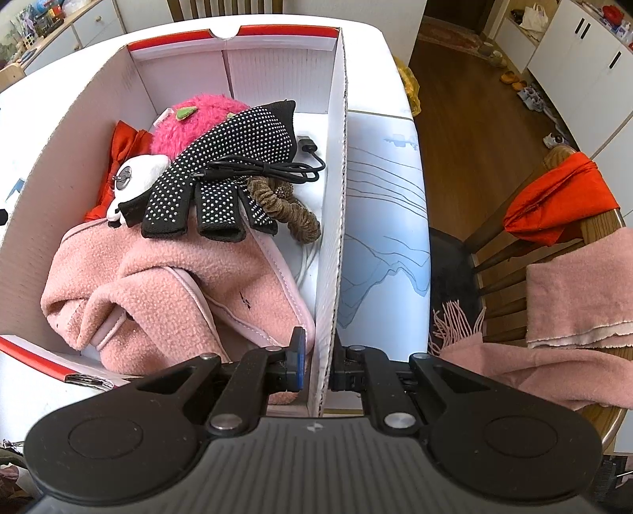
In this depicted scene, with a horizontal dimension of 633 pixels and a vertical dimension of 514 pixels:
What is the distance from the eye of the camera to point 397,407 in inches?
2.53

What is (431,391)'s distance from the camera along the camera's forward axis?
71mm

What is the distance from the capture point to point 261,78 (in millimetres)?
246

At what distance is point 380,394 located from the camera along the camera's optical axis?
0.07 metres

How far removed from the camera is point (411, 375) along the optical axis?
3.29 inches

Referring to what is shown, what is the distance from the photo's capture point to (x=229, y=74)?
23.8cm

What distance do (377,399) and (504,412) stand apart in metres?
0.03

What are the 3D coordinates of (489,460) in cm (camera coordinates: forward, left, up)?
(4.2, -3.2, -3.7)

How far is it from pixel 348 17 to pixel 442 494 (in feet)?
3.95

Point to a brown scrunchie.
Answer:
(288, 206)

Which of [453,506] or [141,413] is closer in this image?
[453,506]

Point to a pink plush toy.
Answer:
(190, 122)

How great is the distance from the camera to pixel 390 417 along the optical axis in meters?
0.06

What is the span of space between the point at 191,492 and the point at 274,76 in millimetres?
312

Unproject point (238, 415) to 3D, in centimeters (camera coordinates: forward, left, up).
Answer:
(6.1, 2.0, -3.4)

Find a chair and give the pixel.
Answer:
(554,253)

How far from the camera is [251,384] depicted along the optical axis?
7.4 centimetres

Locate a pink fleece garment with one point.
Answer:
[166,292]

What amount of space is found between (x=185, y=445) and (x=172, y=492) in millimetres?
13

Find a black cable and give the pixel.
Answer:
[276,169]

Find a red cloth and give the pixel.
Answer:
[118, 157]
